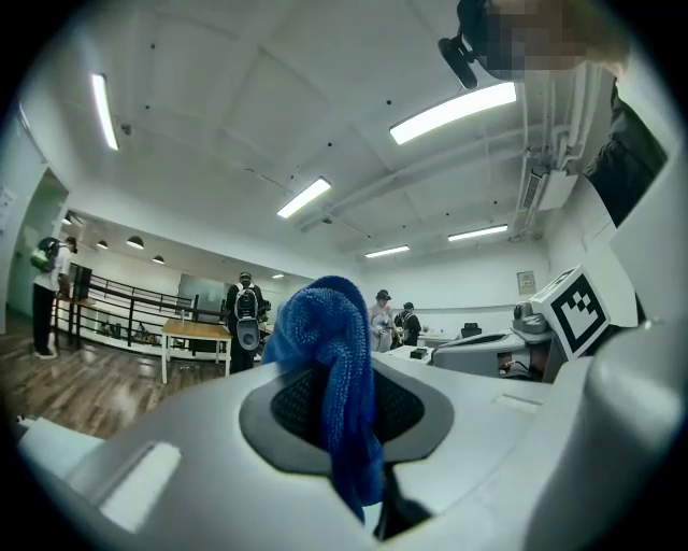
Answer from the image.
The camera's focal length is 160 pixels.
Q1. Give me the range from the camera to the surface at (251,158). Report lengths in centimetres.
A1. ~231.3 cm

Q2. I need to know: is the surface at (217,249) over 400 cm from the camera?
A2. No

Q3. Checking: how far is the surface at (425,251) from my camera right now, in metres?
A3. ~4.422 m

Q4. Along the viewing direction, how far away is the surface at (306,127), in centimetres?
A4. ~185.0 cm

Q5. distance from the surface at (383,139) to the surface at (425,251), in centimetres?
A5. ~336.8 cm

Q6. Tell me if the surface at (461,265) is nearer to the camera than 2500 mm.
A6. No

